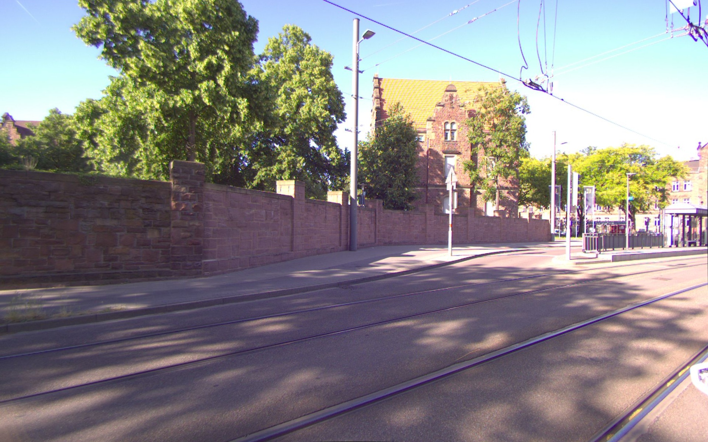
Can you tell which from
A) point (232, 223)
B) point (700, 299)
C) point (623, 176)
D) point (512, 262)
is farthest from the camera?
point (623, 176)

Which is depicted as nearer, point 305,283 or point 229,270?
point 305,283

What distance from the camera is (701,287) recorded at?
9110mm

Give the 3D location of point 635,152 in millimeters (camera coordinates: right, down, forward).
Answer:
(38640, -9509, 50339)

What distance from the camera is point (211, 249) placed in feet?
30.9

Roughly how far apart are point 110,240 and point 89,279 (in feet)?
2.94

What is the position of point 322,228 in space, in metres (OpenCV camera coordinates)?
(-1.42, 0.17, 15.28)

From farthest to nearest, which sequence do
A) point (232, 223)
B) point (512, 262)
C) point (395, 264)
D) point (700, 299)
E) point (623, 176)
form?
point (623, 176), point (512, 262), point (395, 264), point (232, 223), point (700, 299)

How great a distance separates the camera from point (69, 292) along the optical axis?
22.4 feet

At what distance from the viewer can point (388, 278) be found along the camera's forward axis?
32.8ft

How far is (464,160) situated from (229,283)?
35236 millimetres

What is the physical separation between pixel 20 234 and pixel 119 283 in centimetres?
200

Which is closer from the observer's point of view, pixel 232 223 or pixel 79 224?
pixel 79 224

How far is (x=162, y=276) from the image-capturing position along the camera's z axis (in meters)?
8.63

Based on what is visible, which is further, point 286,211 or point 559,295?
point 286,211

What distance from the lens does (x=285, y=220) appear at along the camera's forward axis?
1263cm

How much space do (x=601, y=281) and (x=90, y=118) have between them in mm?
21075

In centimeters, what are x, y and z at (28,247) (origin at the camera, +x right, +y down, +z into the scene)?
(-666, 46, 737)

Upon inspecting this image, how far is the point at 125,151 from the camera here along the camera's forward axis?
48.5 feet

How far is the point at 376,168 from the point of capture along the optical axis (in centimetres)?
2616

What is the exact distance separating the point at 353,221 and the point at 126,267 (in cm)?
1020

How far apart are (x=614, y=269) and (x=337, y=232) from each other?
1077 centimetres

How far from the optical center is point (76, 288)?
7.17 m
